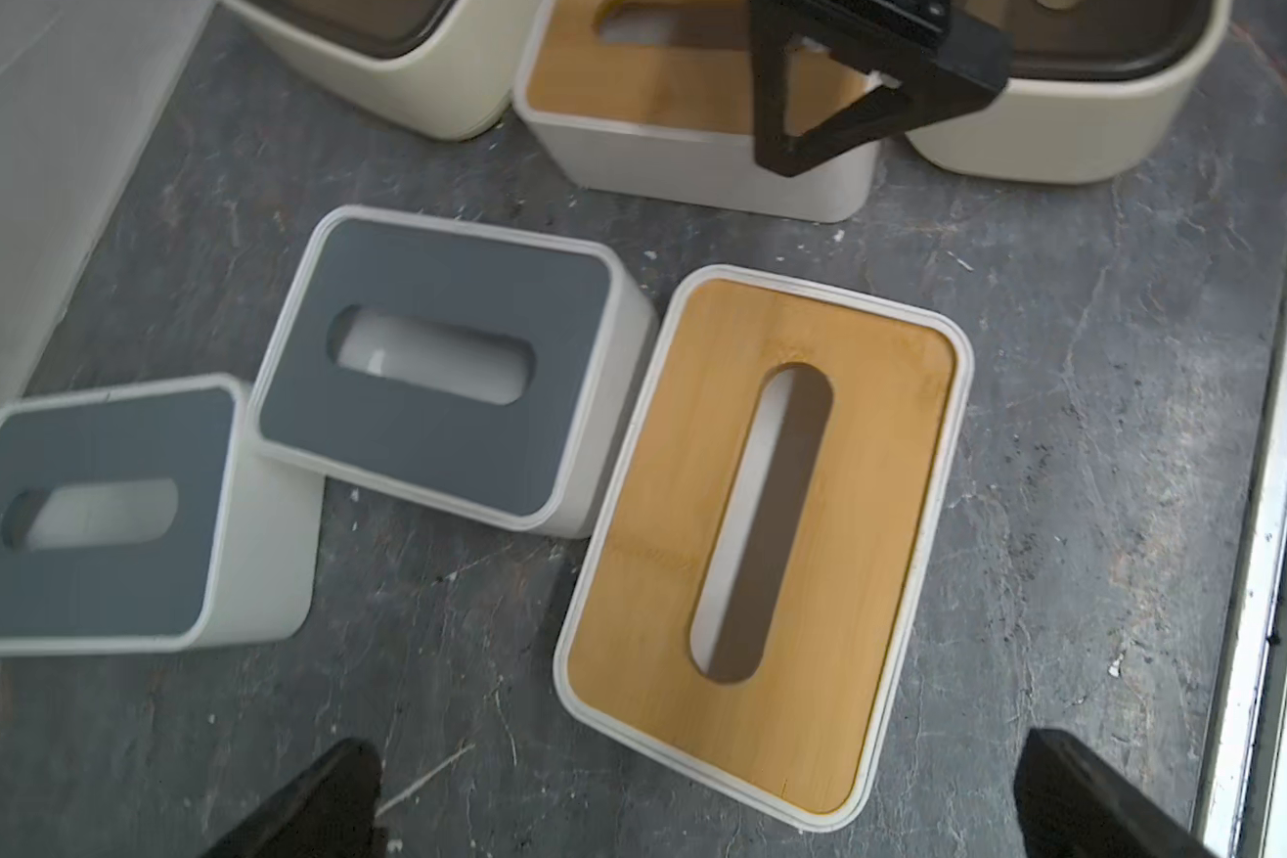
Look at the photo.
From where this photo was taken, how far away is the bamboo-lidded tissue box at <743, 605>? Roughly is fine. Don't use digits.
two hundred forty-two millimetres
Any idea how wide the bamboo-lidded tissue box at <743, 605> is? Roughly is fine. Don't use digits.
one hundred twenty-one millimetres
